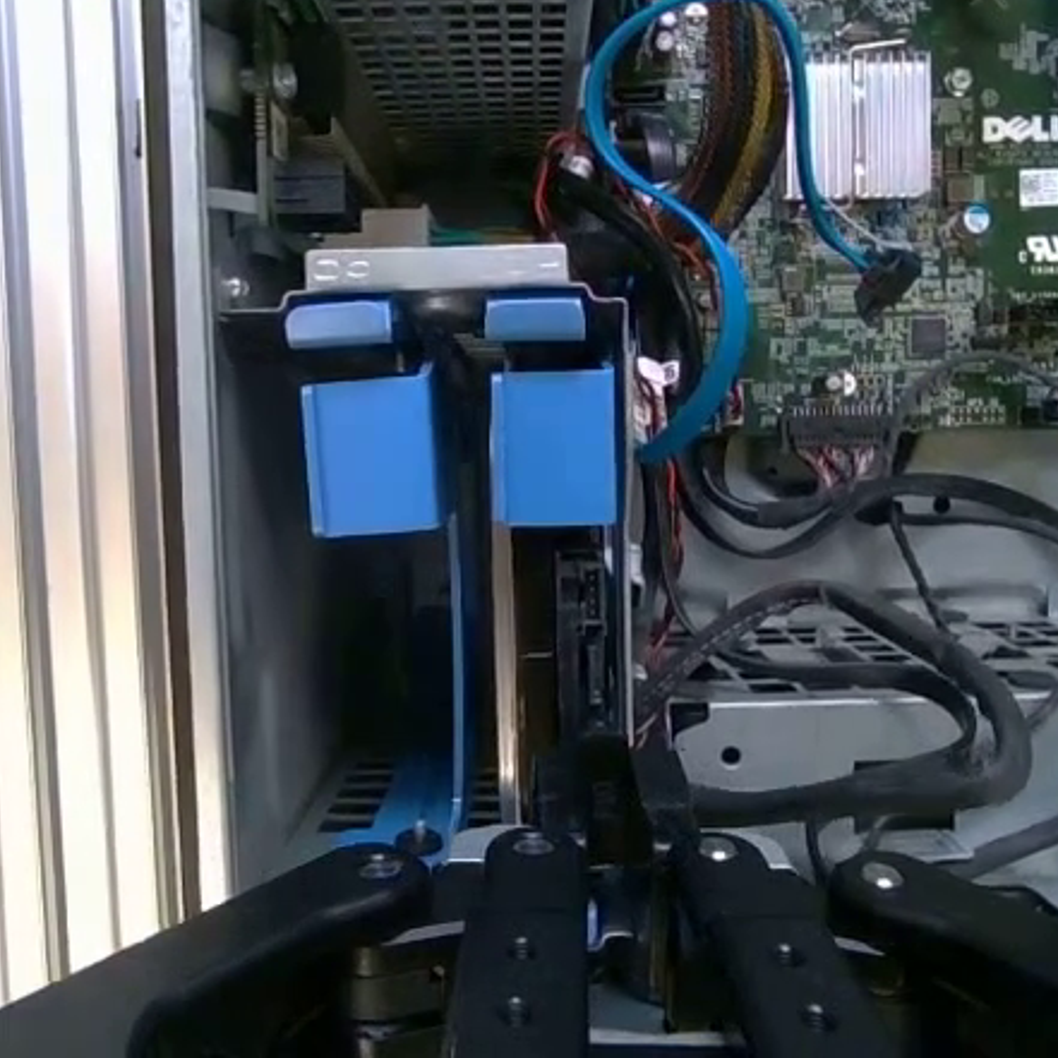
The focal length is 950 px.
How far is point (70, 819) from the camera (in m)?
0.33
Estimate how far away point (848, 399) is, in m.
0.29
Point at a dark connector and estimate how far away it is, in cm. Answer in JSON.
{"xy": [893, 272], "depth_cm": 28.6}
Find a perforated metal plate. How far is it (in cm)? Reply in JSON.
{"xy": [461, 8], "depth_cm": 17.8}
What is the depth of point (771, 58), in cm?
22.1
